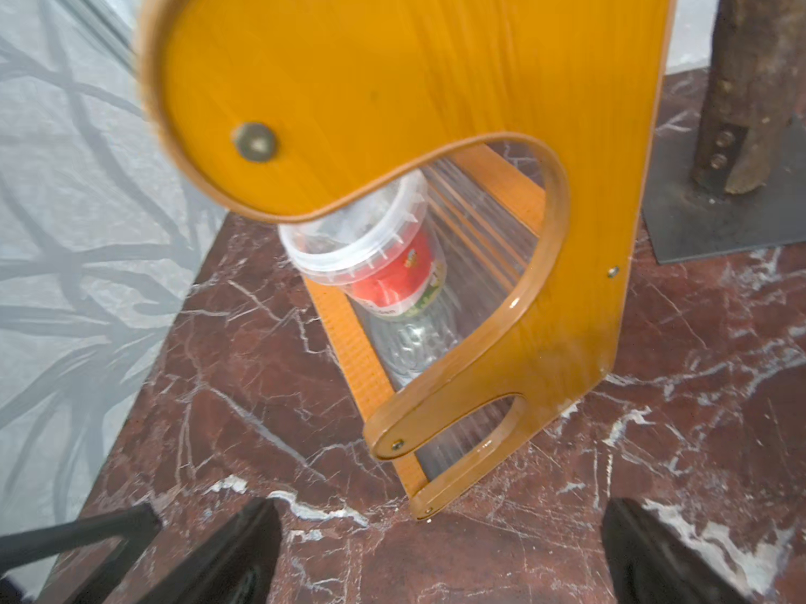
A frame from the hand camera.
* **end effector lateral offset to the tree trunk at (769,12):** 19 centimeters right
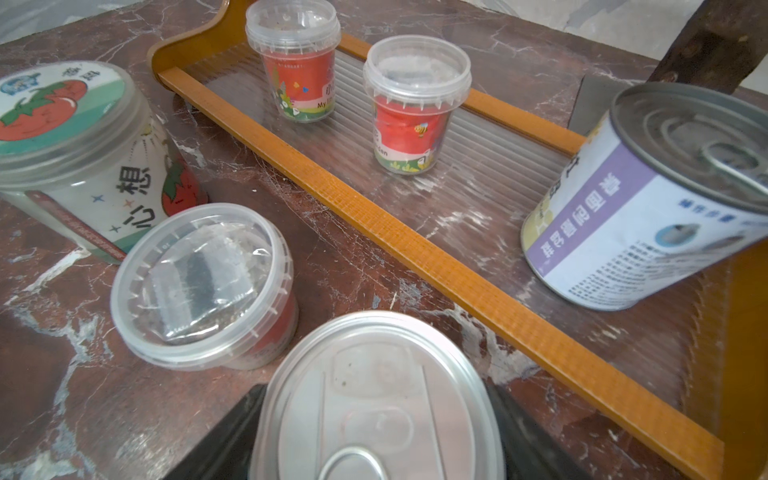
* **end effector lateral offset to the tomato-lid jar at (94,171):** 14 centimeters left
